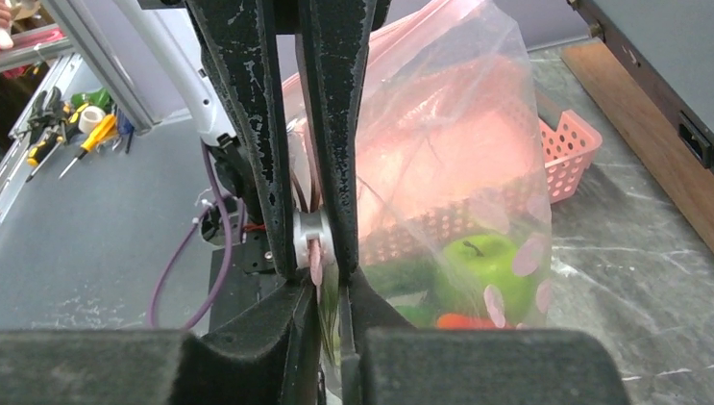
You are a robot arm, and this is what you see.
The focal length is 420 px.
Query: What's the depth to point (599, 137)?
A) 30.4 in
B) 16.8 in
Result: B
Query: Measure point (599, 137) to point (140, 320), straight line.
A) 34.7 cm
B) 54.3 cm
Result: B
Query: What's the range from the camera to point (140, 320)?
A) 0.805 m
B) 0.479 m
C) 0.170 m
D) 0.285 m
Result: B
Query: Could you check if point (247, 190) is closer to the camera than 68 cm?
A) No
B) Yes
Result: B
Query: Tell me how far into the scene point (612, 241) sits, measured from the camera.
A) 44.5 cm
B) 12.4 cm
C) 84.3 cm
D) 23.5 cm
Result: A
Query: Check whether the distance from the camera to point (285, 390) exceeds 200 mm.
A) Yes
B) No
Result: B
